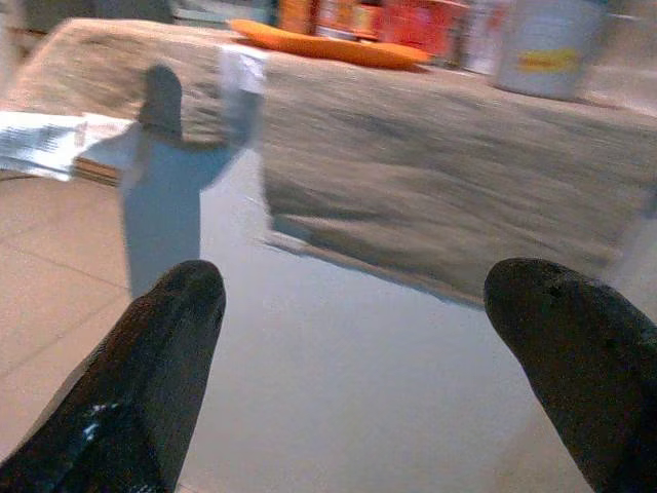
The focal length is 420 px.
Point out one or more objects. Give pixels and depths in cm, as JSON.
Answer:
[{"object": "floor", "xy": [339, 402], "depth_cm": 55.9}]

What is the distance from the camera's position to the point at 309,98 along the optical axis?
1.197 feet

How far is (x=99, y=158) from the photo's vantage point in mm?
447

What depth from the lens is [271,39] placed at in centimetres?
37.6

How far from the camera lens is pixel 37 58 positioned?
0.423m

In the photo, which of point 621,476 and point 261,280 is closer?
point 621,476

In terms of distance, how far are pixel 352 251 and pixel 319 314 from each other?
0.106m

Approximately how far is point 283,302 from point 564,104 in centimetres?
35.0

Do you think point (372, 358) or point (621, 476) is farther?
point (372, 358)

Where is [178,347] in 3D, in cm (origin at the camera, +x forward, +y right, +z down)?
(7.3, -2.6, 1.8)

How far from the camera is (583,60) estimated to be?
35.3 centimetres

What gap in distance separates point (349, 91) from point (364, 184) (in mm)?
83

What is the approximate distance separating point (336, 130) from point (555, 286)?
0.312m

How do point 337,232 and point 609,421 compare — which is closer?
point 609,421

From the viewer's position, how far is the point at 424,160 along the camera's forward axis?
36.2cm

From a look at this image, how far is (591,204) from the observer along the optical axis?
1.090 ft

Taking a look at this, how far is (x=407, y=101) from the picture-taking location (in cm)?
34.3

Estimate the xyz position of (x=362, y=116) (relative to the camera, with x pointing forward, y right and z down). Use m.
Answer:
(0.359, 0.029, -0.108)
